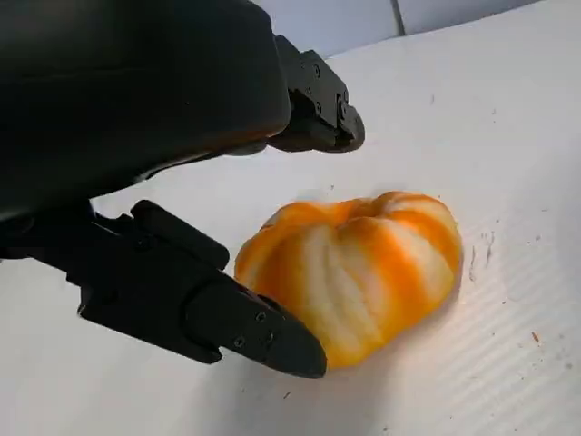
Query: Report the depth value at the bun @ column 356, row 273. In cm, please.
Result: approximately 14.2 cm
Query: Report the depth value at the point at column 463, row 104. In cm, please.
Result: approximately 27.0 cm
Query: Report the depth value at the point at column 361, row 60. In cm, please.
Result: approximately 40.8 cm
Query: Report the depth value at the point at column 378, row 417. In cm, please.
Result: approximately 13.9 cm
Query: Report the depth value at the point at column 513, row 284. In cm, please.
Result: approximately 15.5 cm
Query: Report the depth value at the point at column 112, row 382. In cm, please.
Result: approximately 21.4 cm
